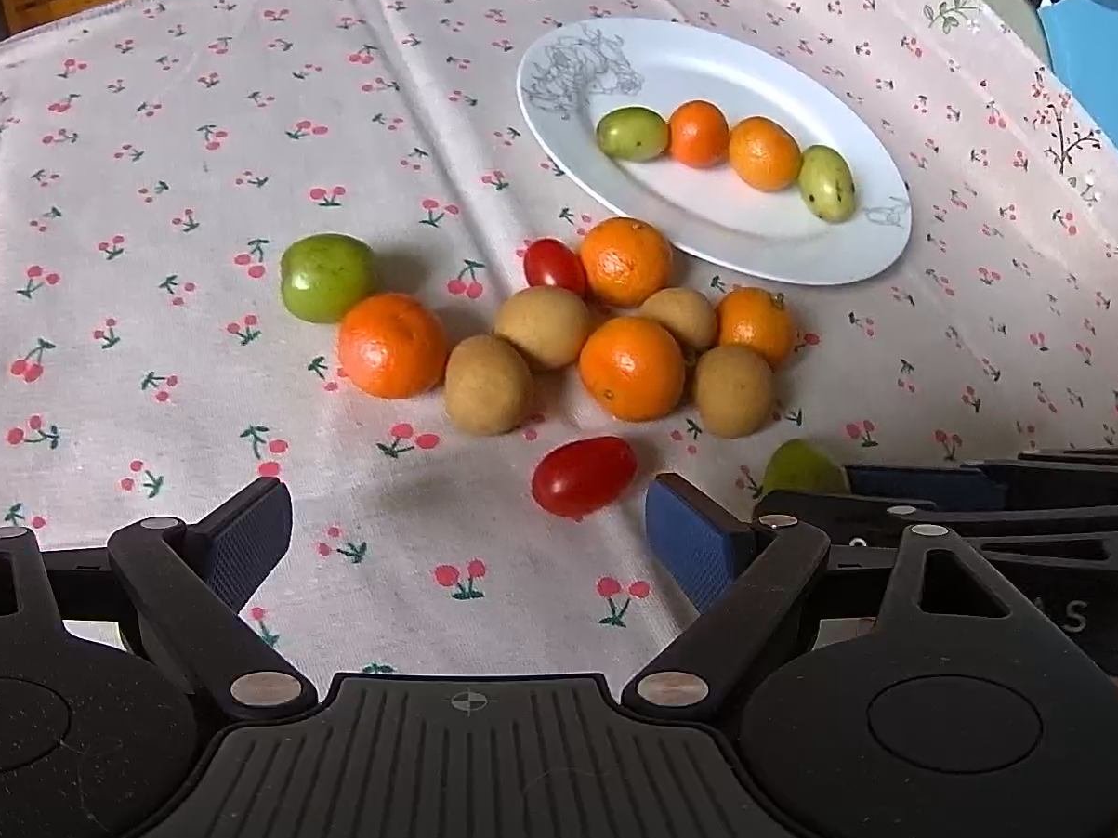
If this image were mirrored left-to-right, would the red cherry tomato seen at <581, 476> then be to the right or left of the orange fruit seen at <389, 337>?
left
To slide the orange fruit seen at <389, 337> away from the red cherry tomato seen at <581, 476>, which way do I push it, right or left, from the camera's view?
left
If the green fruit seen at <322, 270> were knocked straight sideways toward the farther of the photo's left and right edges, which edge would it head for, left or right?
right
